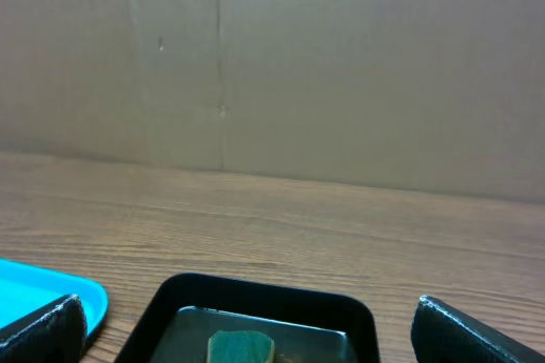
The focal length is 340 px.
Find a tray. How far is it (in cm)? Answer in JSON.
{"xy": [318, 324], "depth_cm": 31.6}
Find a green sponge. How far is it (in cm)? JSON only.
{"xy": [241, 350], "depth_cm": 26.4}
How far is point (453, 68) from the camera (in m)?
0.51
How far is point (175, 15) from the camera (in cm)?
55.4
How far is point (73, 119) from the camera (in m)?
0.69
